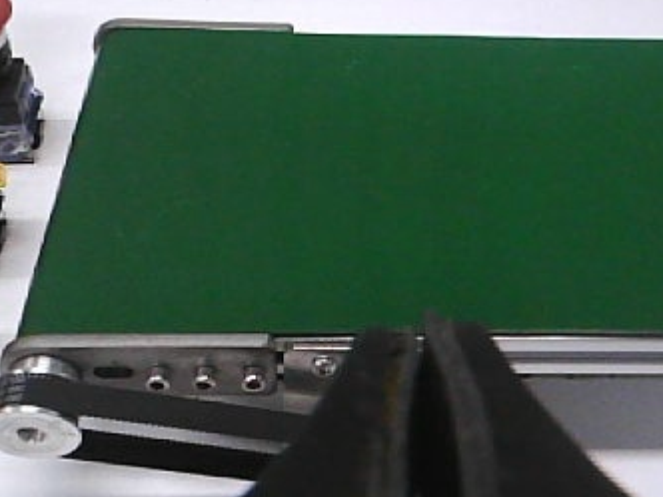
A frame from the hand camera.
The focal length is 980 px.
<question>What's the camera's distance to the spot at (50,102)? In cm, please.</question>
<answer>47.2 cm</answer>
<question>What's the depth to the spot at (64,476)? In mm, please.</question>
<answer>353 mm</answer>
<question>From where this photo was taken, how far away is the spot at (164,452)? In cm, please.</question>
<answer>31.5 cm</answer>
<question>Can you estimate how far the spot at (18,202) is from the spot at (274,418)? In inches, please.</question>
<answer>7.3 in</answer>
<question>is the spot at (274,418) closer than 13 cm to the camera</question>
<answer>no</answer>
